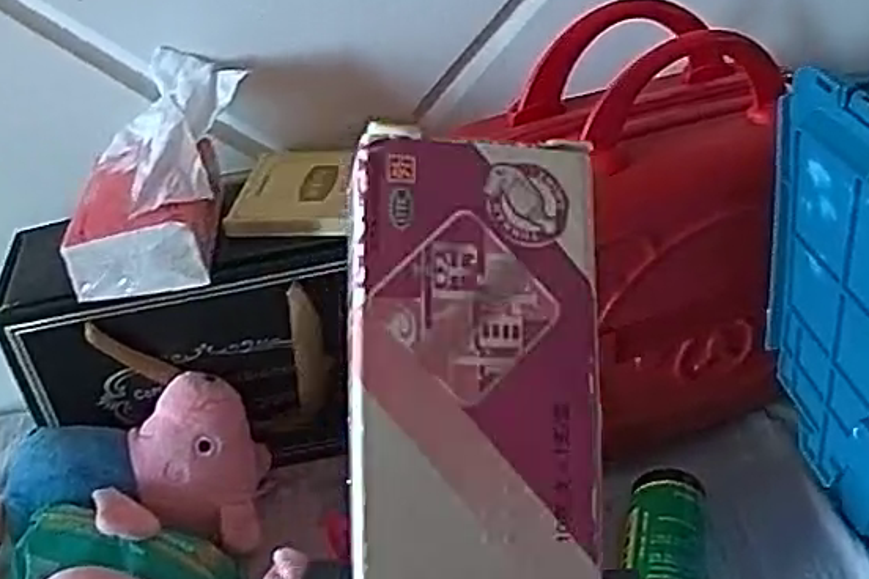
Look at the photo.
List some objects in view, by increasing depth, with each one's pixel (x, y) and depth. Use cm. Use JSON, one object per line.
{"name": "red white tissue pack", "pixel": [144, 219], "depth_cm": 55.1}
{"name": "pink pig plush toy", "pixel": [194, 463], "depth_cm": 61.6}

